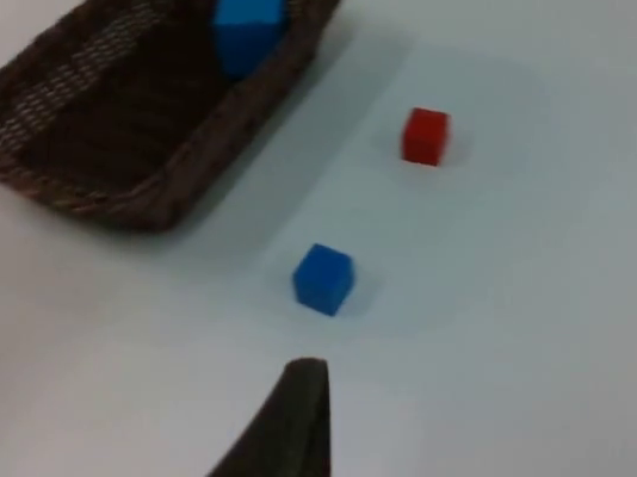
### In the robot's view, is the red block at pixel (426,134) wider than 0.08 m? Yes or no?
no

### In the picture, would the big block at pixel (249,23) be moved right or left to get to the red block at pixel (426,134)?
right

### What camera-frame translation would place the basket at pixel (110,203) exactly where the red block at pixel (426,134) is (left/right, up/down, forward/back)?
0.204 m right / 0.053 m up / 0.090 m forward

